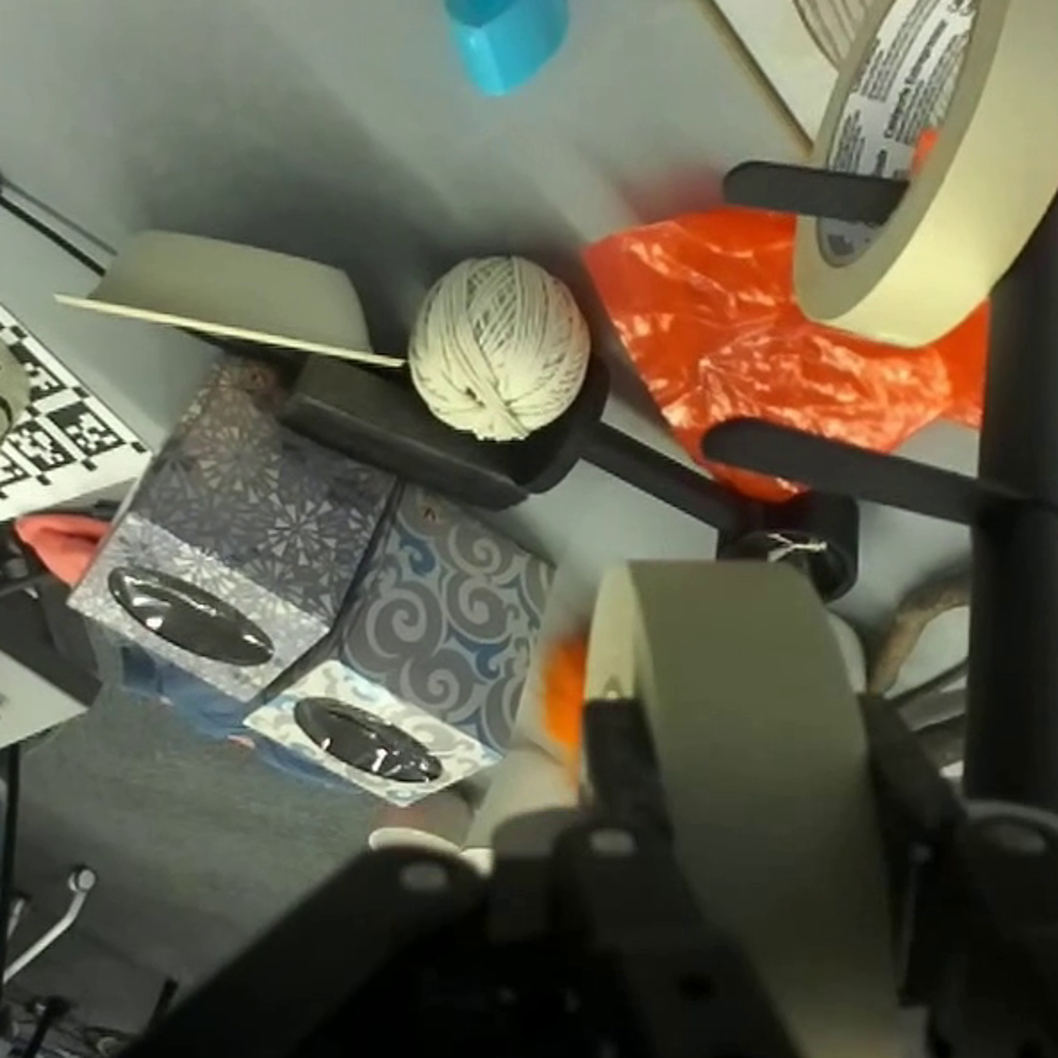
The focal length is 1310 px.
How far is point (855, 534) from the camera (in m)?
0.672
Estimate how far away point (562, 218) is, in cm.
57.9
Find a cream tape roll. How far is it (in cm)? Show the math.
Pixel: (716, 646)
Edges: (656, 562), (897, 1008)
Apparent size = √((897 − 656)² + (1008 − 562)²) = 507 px
Physical size ≈ 6.6 cm
Depth = focal length × physical size / apparent size = 1310 × 6.6 / 507 = 17.1 cm
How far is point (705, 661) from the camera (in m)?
0.165
